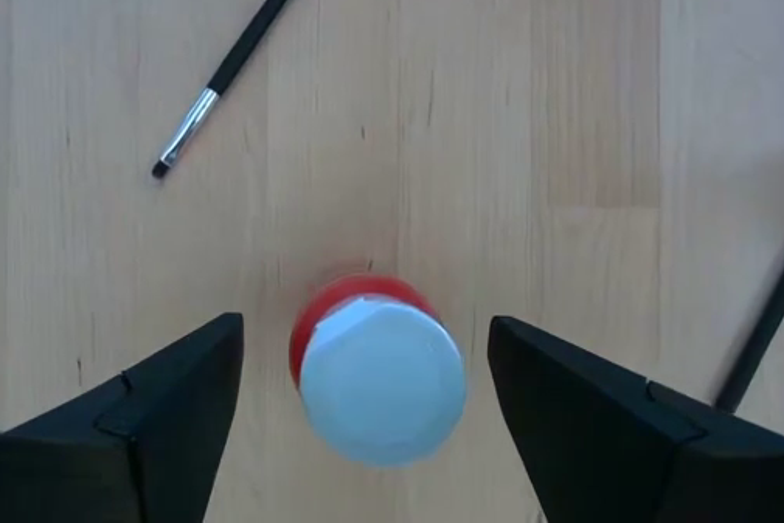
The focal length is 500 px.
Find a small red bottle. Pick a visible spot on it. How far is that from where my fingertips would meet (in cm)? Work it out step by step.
Where the fingertips would meet: pixel (364, 336), depth ≈ 11.0 cm
Small red bottle: pixel (368, 371), depth ≈ 8.0 cm
Forward = object depth - fingertip depth = 8.0 - 11.0 = -3.0 cm
Right of the fingertips ≈ -0.2 cm
Down from the fingertips ≈ 0.0 cm
Total distance = sqrt(forward^2 + right^2 + down^2) = sqrt((-3.0)^2 + (-0.2)^2 + 0.0^2) = 3.0 cm
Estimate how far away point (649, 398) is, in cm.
6.8
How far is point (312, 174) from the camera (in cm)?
17.8
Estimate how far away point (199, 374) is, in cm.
7.9
